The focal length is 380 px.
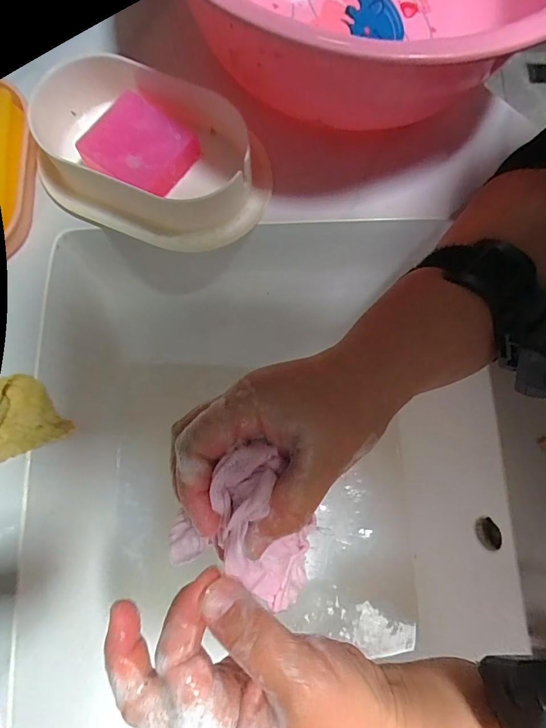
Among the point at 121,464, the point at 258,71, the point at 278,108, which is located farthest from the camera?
the point at 121,464

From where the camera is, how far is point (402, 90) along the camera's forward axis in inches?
10.00

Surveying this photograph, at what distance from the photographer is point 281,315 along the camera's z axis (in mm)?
356

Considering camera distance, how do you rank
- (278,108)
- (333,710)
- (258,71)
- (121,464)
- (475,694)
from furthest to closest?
(121,464) > (278,108) > (258,71) > (475,694) > (333,710)

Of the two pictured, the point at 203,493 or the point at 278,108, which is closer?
the point at 203,493

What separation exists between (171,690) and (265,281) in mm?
277

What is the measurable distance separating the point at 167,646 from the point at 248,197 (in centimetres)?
27.4

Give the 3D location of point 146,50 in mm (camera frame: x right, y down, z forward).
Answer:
(-111, -275, 330)

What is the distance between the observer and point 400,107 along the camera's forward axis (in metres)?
0.27

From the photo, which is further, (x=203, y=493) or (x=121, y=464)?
(x=121, y=464)

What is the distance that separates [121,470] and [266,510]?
0.23 meters

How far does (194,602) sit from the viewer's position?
167 mm

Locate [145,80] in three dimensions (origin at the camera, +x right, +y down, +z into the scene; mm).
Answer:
(-93, -207, 274)

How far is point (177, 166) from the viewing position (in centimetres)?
27.6

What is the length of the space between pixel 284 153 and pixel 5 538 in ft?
1.20

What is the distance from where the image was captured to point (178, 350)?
0.37 metres

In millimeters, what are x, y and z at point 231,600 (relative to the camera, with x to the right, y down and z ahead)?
(-19, 106, 168)

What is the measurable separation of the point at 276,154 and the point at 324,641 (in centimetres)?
36.4

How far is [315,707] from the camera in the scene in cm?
15.0

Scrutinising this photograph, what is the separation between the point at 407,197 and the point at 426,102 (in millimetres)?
63

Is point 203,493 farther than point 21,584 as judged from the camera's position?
No

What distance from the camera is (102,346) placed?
33.8 centimetres

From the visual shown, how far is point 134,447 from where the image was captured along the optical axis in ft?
1.17
